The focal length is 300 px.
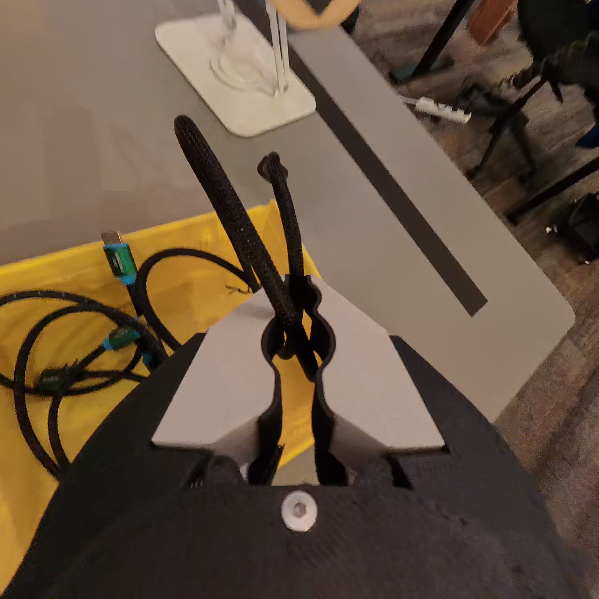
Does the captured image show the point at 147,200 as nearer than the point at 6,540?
No

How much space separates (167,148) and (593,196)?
228.9 cm

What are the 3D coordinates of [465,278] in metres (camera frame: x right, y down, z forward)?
(0.256, -0.031, 0.461)

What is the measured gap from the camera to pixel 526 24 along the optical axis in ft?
4.14

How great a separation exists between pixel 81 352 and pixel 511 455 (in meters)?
0.34

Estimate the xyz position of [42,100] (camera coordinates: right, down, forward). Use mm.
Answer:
(-316, -243, 370)

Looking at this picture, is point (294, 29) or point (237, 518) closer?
point (237, 518)

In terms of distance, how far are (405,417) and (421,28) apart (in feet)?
9.08

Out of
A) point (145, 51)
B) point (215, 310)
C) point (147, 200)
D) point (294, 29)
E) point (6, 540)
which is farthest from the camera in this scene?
point (294, 29)

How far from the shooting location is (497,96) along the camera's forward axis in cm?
166.4

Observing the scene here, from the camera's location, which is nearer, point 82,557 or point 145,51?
point 82,557

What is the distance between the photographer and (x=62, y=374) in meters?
0.26

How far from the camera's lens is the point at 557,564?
46 mm

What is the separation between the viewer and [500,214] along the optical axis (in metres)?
1.63

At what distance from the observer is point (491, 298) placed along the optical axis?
461 mm

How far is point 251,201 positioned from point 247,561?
402 mm

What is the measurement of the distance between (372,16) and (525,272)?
222.5 cm

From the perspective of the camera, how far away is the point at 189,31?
1.554 feet

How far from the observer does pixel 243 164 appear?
0.42 metres

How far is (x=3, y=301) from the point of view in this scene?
21.5cm

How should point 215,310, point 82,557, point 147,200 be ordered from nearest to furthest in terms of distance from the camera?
point 82,557, point 215,310, point 147,200

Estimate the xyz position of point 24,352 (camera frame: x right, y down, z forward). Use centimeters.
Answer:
(-22.7, 4.5, 24.2)

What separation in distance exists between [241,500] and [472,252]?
1.749 feet
